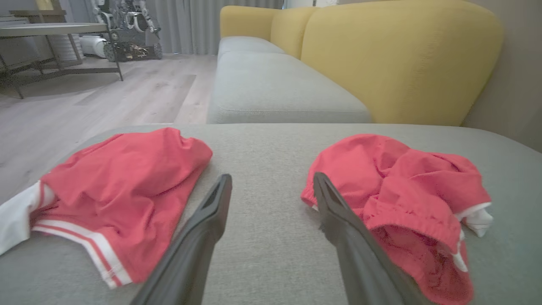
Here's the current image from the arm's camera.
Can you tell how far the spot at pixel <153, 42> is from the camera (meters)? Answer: About 2.766 m
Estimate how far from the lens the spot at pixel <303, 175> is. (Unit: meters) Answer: About 0.300 m
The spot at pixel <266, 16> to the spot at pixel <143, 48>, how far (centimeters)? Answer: About 164.6 cm
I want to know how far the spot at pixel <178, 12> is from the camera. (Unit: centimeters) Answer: About 297.3 cm
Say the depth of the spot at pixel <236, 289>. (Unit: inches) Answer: About 7.0 in
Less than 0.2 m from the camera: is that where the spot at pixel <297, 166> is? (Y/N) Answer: N
